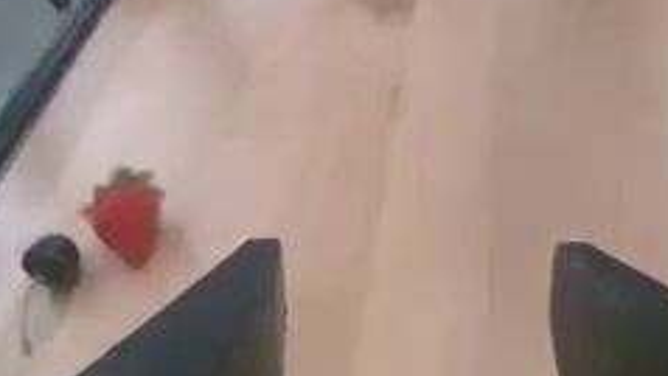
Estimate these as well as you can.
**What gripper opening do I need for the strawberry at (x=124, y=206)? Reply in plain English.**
That'd be about 3.5cm.

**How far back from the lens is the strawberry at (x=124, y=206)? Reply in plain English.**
The strawberry at (x=124, y=206) sits about 40.8cm away.

